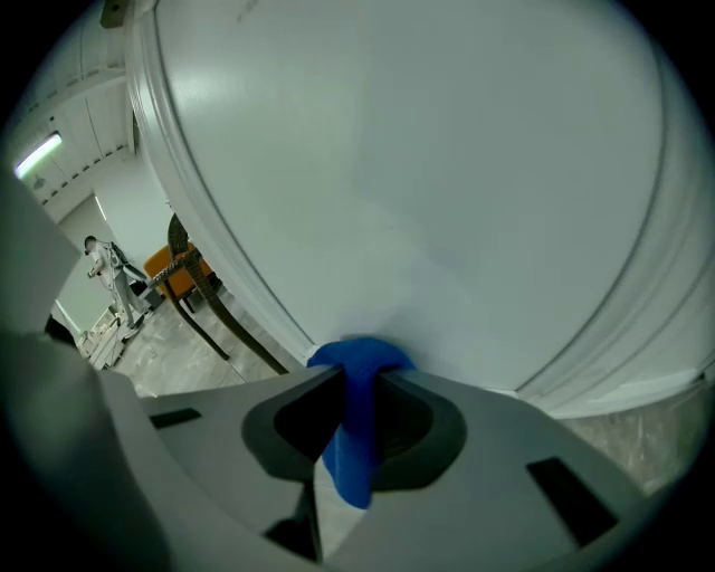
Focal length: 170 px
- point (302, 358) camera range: 0.245 m
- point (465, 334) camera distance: 0.068 m
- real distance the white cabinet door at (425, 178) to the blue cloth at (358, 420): 0.129 m
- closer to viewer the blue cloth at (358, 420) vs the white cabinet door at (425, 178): The white cabinet door
